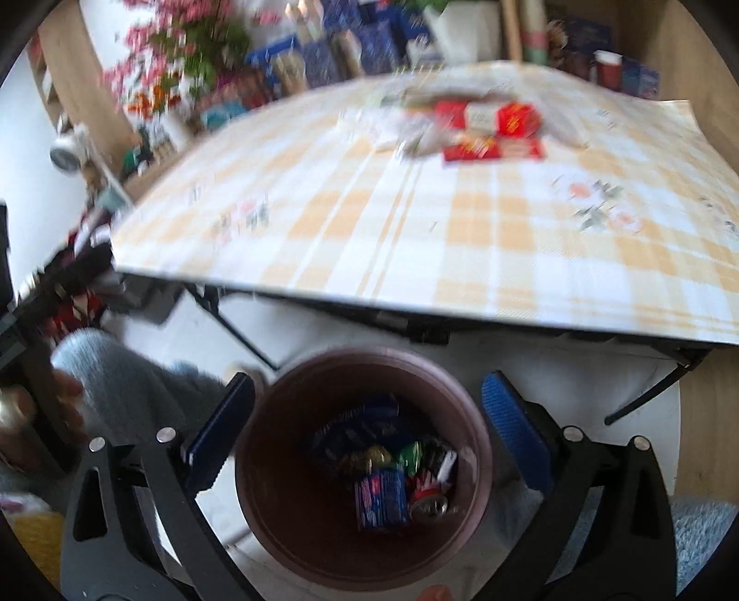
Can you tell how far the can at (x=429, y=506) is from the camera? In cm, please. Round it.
Around 28 centimetres.
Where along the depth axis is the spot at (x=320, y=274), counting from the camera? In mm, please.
Around 156 millimetres.
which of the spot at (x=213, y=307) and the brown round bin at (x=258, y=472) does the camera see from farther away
The spot at (x=213, y=307).
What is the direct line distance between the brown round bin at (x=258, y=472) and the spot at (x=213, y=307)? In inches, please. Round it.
Around 13 inches.
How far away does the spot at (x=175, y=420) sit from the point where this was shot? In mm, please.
Around 296 millimetres.
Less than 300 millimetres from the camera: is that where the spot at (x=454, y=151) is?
Yes.
